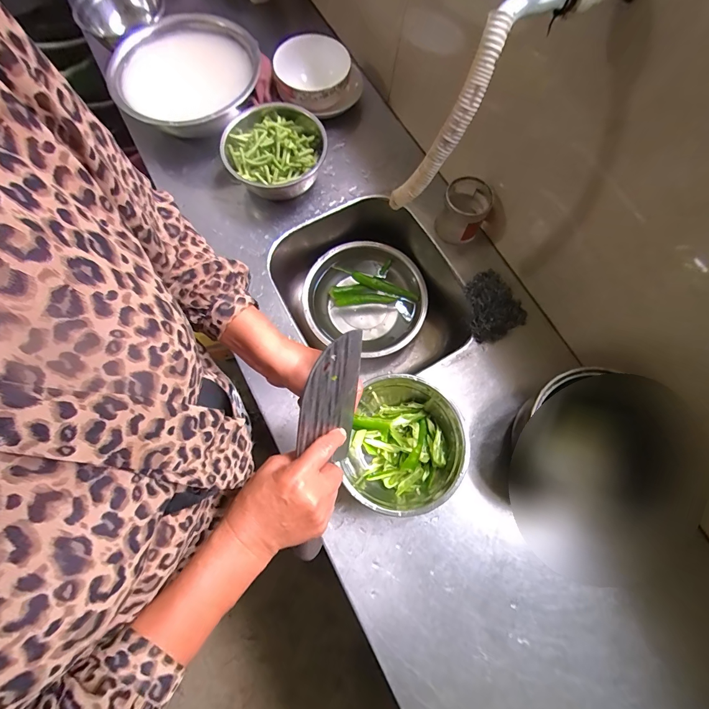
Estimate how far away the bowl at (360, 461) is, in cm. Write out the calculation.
Opposite edges: (404, 374), (404, 517)
Actual span ≈ 21.8 cm
Span in the image = 517 − 374 = 143 px
Focal length ≈ 350 px
Distance = focal length × actual span / span in the image = 350 × 21.8 / 143 = 53.4 cm
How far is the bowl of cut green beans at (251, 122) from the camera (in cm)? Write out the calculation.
Opposite edges: (219, 151), (326, 151)
Actual span ≈ 20.8 cm
Span in the image = 326 − 219 = 107 px
Distance = focal length × actual span / span in the image = 350 × 20.8 / 107 = 68.0 cm
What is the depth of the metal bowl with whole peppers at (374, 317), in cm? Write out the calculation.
Opposite edges: (300, 299), (428, 299)
Actual span ≈ 28.7 cm
Span in the image = 428 − 300 = 128 px
Distance = focal length × actual span / span in the image = 350 × 28.7 / 128 = 78.5 cm
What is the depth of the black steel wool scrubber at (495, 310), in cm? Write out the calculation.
Opposite edges: (471, 279), (507, 334)
Actual span ≈ 11.7 cm
Span in the image = √((507 − 471)² + (334 − 279)²) = 66 px
Distance = focal length × actual span / span in the image = 350 × 11.7 / 66 = 62.0 cm
